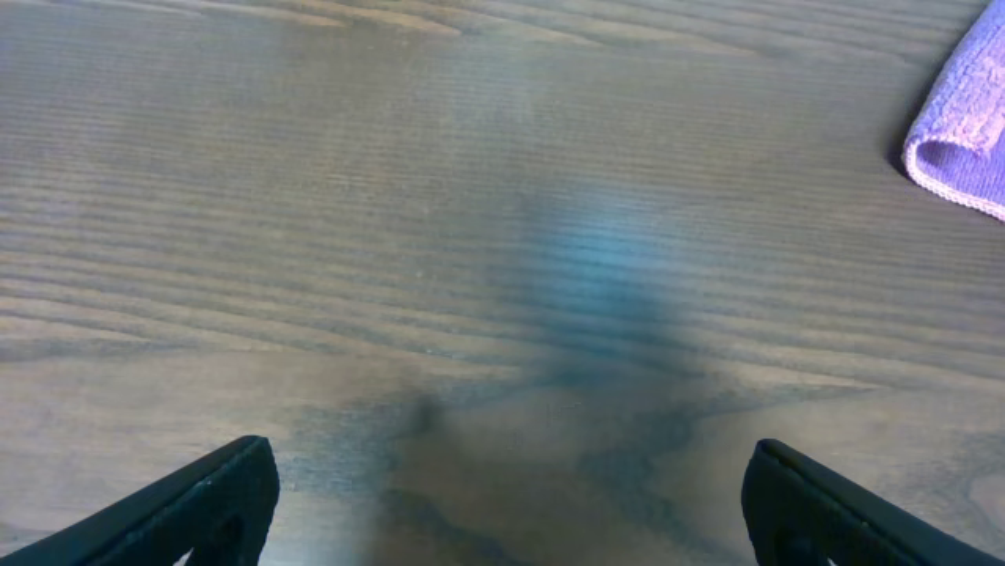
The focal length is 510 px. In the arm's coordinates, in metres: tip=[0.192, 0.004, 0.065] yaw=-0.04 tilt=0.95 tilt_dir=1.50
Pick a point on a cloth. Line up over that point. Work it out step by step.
Cloth: pixel (953, 151)
Going straight down, the gripper lands at: (490, 505)
Offset right in the image: about 0.216 m
Offset up in the image: about 0.157 m
Image right, in the arm's axes = (cos(yaw), sin(yaw)) = (cos(-0.04), sin(-0.04)) = (0.999, -0.040)
Image up, in the arm's axes = (-sin(yaw), cos(yaw)) = (0.040, 0.999)
Move = offset right * image right + offset up * image up = 0.216 * (0.999, -0.040) + 0.157 * (0.040, 0.999) = (0.222, 0.148) m
Target = tip + move = (0.192, 0.004) + (0.222, 0.148) = (0.414, 0.152) m
Distance to move = sqrt(0.222^2 + 0.148^2) = 0.267 m
Lined up before moving (within 0.02 m)? 0.267 >= 0.02, so no
